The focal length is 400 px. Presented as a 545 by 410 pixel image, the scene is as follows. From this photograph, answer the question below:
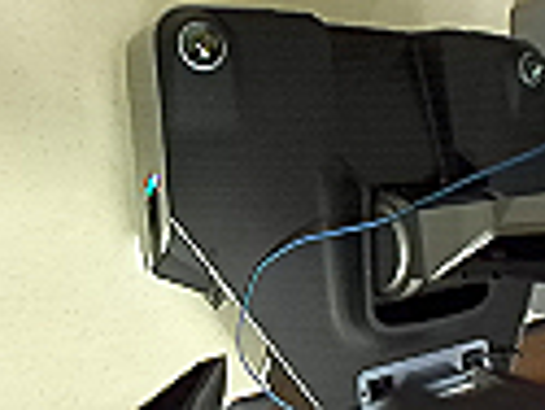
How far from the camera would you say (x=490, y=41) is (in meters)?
0.619

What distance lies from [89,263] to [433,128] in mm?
612

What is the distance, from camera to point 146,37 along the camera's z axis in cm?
46.4

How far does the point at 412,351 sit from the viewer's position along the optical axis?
0.517 metres

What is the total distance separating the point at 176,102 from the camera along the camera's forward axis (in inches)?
17.52

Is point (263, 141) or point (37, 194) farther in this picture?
point (37, 194)

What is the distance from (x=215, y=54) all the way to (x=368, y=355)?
0.405 meters

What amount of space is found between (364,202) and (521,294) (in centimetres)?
34.9

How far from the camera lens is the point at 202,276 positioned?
48.7 centimetres

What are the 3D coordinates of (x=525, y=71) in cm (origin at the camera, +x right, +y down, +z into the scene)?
(40.7, -21.5, 63.2)

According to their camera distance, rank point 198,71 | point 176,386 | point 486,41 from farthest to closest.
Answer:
point 486,41 → point 198,71 → point 176,386

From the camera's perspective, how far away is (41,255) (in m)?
0.672

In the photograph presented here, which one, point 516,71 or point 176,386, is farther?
point 516,71

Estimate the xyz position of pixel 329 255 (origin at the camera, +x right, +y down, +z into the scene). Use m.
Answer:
(0.068, 0.060, 0.477)

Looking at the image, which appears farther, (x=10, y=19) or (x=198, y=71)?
(x=10, y=19)

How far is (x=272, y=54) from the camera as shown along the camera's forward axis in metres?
0.485

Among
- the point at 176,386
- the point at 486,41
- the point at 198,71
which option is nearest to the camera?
the point at 176,386

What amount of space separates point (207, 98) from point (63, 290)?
0.451 meters

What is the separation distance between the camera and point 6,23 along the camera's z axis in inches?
25.37

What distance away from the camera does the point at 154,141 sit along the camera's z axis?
0.459 meters

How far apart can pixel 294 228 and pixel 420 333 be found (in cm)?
22.9

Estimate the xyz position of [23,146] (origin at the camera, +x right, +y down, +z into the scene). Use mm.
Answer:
(-408, -97, 659)

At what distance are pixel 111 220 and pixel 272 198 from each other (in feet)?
1.214
